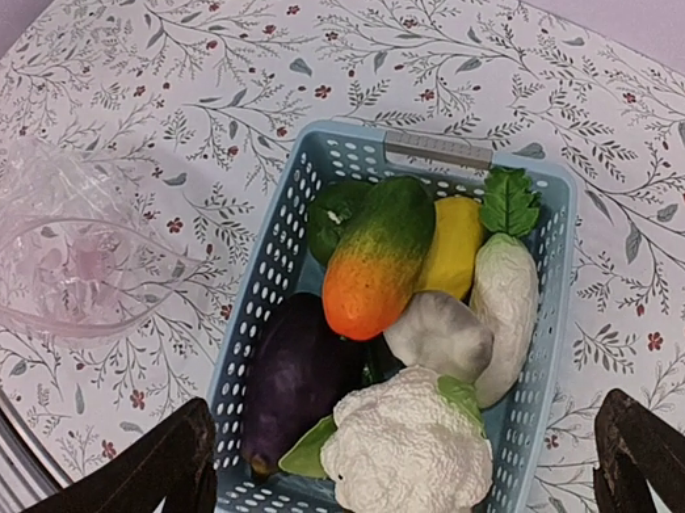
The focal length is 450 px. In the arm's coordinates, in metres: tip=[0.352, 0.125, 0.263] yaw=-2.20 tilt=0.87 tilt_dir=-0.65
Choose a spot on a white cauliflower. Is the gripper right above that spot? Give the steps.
White cauliflower: at (404, 448)
Spot straight below the gripper: (401, 407)
Gap right in the picture ≈ 0.001 m
Gap up in the picture ≈ -0.023 m
Picture right, in the arm's axes = (cos(yaw), sin(yaw)) = (cos(-2.20), sin(-2.20)) = (-0.589, -0.808)
Picture up, in the arm's axes = (-sin(yaw), cos(yaw)) = (0.808, -0.589)
Move = gap right × picture right + gap up × picture up = 0.001 × (-0.589, -0.808) + (-0.023) × (0.808, -0.589) = (-0.019, 0.013) m
New position = tip + move = (0.352, 0.125) + (-0.019, 0.013) = (0.333, 0.138) m
Distance to move = √((-0.019)² + 0.013²) = 0.023 m
Lined up (within 0.02 m)? 0.023 ≥ 0.02, so no
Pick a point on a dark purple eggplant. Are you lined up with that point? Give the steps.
Dark purple eggplant: at (293, 377)
Spot straight below the gripper: (401, 407)
Gap right in the picture ≈ -0.069 m
Gap up in the picture ≈ 0.018 m
Picture right, in the arm's axes = (cos(yaw), sin(yaw)) = (cos(-2.20), sin(-2.20)) = (-0.589, -0.808)
Picture up, in the arm's axes = (-sin(yaw), cos(yaw)) = (0.808, -0.589)
Move = gap right × picture right + gap up × picture up = -0.069 × (-0.589, -0.808) + 0.018 × (0.808, -0.589) = (0.055, 0.045) m
New position = tip + move = (0.352, 0.125) + (0.055, 0.045) = (0.407, 0.170) m
Distance to move = √(0.055² + 0.045²) = 0.071 m
Lined up (within 0.02 m)? 0.071 ≥ 0.02, so no
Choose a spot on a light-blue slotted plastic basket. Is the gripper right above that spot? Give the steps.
Light-blue slotted plastic basket: at (265, 284)
Spot straight below the gripper: (401, 407)
Gap right in the picture ≈ -0.095 m
Gap up in the picture ≈ 0.085 m
Picture right, in the arm's axes = (cos(yaw), sin(yaw)) = (cos(-2.20), sin(-2.20)) = (-0.589, -0.808)
Picture up, in the arm's axes = (-sin(yaw), cos(yaw)) = (0.808, -0.589)
Move = gap right × picture right + gap up × picture up = -0.095 × (-0.589, -0.808) + 0.085 × (0.808, -0.589) = (0.125, 0.027) m
New position = tip + move = (0.352, 0.125) + (0.125, 0.027) = (0.477, 0.152) m
Distance to move = √(0.125² + 0.027²) = 0.128 m
Lined up (within 0.02 m)? 0.128 ≥ 0.02, so no
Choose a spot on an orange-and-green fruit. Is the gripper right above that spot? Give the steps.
Orange-and-green fruit: at (375, 259)
Spot straight below the gripper: (401, 407)
Gap right in the picture ≈ -0.013 m
Gap up in the picture ≈ 0.086 m
Picture right, in the arm's axes = (cos(yaw), sin(yaw)) = (cos(-2.20), sin(-2.20)) = (-0.589, -0.808)
Picture up, in the arm's axes = (-sin(yaw), cos(yaw)) = (0.808, -0.589)
Move = gap right × picture right + gap up × picture up = -0.013 × (-0.589, -0.808) + 0.086 × (0.808, -0.589) = (0.077, -0.040) m
New position = tip + move = (0.352, 0.125) + (0.077, -0.040) = (0.429, 0.085) m
Distance to move = √(0.077² + (-0.040)²) = 0.087 m
Lined up (within 0.02 m)? 0.087 ≥ 0.02, so no
